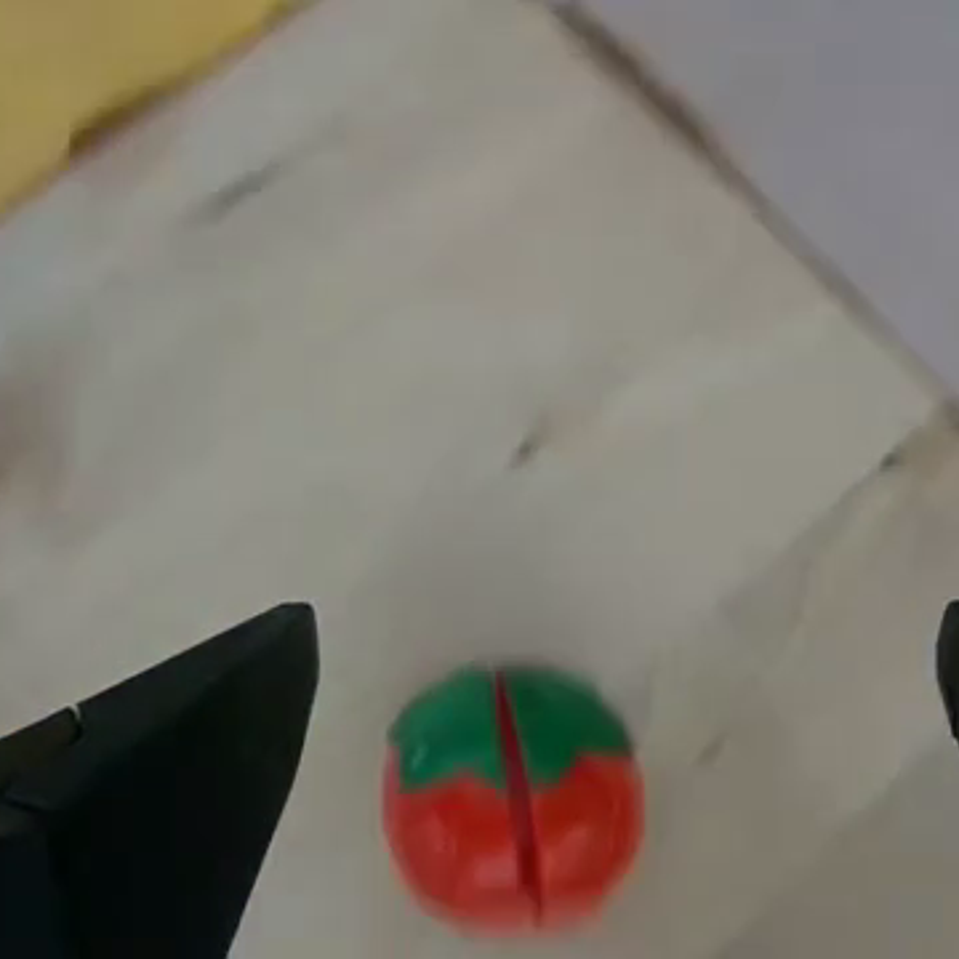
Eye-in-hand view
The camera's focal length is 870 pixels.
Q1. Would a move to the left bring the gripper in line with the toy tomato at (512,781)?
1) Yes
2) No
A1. 1

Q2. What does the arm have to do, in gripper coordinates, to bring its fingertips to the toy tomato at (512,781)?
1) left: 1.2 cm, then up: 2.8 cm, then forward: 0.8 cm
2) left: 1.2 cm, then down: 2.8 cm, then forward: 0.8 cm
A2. 2

